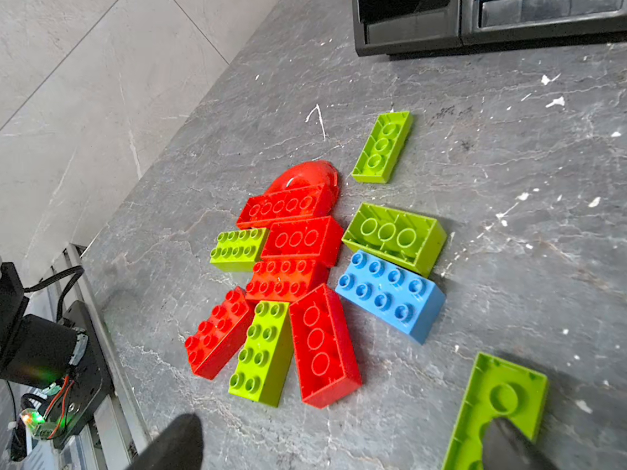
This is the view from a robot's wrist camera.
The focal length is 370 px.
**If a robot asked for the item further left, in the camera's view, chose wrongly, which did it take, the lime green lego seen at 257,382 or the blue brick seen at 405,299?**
the blue brick

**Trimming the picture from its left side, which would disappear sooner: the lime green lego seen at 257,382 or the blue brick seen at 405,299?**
the lime green lego

